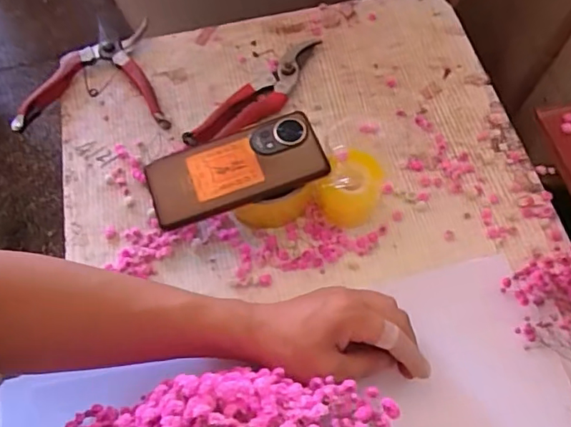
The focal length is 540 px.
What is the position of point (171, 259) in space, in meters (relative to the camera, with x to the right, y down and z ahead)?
(-0.110, 0.044, 0.518)

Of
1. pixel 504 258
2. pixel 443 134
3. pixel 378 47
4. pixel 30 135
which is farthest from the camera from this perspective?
pixel 30 135

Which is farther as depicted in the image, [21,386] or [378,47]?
[378,47]

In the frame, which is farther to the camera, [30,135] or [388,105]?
[30,135]

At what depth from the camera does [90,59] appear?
629 millimetres

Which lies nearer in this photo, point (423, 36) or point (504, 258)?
point (504, 258)

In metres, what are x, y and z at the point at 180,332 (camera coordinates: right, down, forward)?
(-0.080, 0.091, 0.412)

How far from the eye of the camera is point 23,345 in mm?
378

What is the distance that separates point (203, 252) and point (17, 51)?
1.352 meters

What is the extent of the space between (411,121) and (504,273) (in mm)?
187

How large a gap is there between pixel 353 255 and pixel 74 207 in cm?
29.1

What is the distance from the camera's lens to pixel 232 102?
58.5 centimetres

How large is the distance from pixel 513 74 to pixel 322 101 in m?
0.736

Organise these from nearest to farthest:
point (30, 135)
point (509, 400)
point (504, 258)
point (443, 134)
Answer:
point (509, 400) < point (504, 258) < point (443, 134) < point (30, 135)

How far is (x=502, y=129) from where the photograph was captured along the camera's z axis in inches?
22.65

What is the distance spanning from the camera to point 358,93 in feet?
1.993

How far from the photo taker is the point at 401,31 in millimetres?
631

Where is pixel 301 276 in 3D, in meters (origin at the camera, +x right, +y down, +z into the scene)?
(0.015, 0.059, 0.506)

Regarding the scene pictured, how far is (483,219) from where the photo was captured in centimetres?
52.8

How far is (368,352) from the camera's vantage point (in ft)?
1.441

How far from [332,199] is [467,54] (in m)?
0.273

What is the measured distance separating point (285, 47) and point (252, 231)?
246 millimetres

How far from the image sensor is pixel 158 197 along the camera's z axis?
19.47 inches
